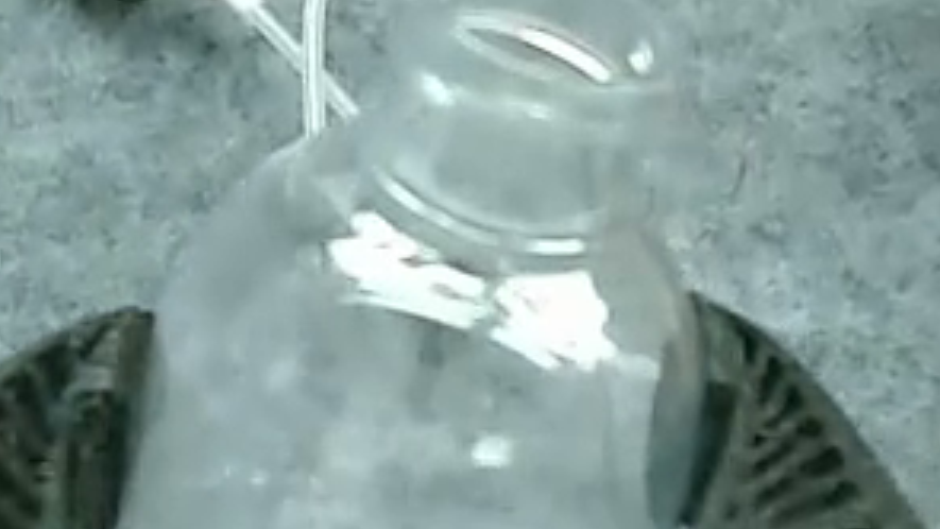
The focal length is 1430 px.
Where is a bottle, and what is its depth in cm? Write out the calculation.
Location: (412, 470)
Edges: (155, 355), (682, 494)
Span in pixels = √((682 - 155)² + (494 - 355)²) = 545 px
True span ≈ 4.5 cm
Depth = focal length · true span / span in pixels = 1430 · 4.5 / 545 = 11.8 cm
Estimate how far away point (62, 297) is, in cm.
21.0
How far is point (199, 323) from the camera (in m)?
0.124
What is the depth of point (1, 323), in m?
0.209
